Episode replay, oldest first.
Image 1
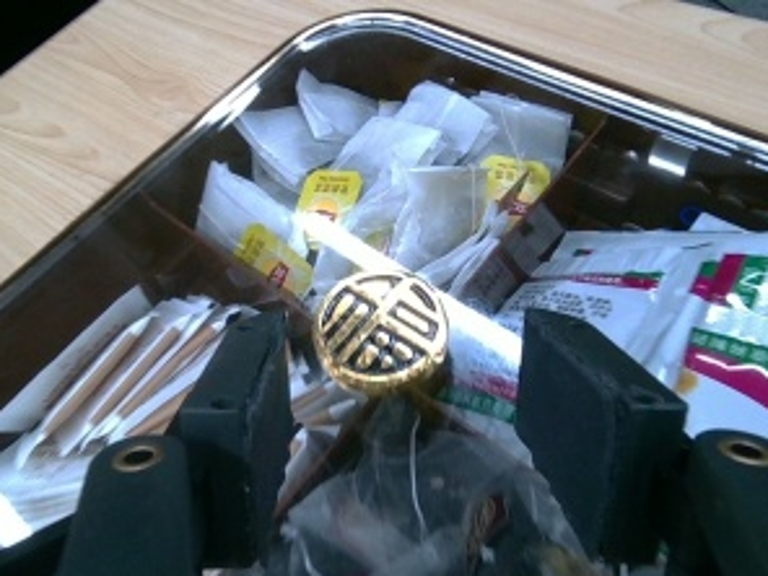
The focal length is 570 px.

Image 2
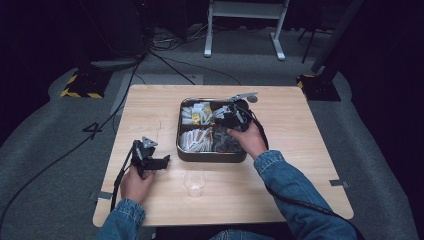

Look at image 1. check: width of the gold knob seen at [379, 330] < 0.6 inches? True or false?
False.
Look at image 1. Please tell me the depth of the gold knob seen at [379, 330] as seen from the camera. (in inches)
5.5 inches.
